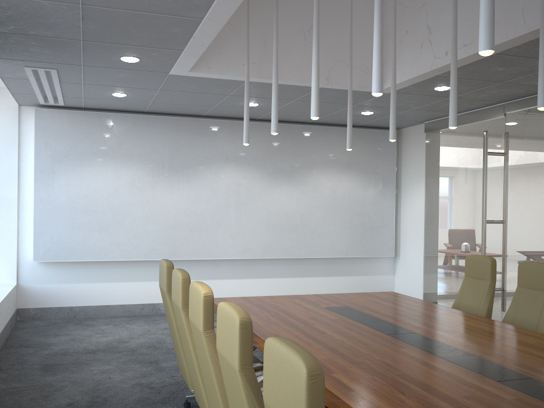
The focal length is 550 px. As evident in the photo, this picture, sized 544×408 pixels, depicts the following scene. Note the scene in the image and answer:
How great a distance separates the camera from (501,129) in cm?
826

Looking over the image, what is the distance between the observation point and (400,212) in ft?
35.6

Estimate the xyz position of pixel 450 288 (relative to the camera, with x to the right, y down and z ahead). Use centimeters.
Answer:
(302, 144, 932)

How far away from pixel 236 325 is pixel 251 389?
0.30 m

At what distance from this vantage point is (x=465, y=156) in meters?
9.02

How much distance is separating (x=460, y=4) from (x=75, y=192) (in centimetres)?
631

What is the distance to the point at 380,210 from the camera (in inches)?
420

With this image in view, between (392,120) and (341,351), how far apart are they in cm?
289

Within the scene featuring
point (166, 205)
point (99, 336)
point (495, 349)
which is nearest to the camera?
point (495, 349)

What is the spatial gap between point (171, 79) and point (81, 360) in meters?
3.65

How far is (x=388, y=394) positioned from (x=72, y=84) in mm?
5995

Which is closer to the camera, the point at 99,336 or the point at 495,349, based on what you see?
the point at 495,349

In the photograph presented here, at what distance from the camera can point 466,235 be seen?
29.4ft

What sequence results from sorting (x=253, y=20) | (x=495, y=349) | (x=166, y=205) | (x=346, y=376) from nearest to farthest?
(x=346, y=376), (x=495, y=349), (x=253, y=20), (x=166, y=205)

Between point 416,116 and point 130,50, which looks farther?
point 416,116

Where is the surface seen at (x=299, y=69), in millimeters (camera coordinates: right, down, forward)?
(344, -1688, 6914)

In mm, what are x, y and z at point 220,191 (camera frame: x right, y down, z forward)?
(-921, -217, 9642)

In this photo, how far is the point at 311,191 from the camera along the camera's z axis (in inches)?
402

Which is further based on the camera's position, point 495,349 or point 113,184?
point 113,184

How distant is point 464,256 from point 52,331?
659cm

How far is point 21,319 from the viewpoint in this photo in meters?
8.76

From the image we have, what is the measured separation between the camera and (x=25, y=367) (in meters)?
6.23

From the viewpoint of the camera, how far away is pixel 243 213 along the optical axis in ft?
32.1
